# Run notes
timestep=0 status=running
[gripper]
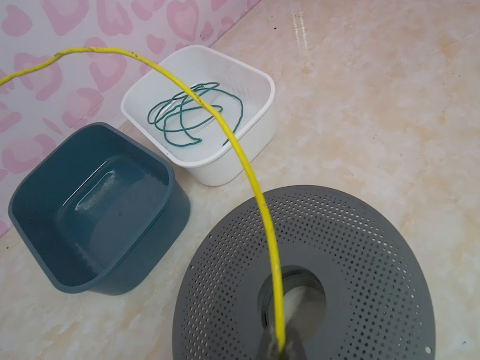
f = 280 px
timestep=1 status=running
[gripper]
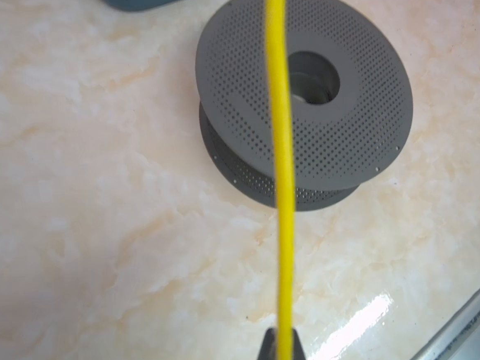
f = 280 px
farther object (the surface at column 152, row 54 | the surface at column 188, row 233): the surface at column 152, row 54
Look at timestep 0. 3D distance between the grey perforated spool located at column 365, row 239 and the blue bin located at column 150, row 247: 23.3cm
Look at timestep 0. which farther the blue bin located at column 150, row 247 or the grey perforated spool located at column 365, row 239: the blue bin
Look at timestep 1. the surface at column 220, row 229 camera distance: 25.8cm
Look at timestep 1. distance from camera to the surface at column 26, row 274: 23.6cm
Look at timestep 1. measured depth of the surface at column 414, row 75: 34.3cm
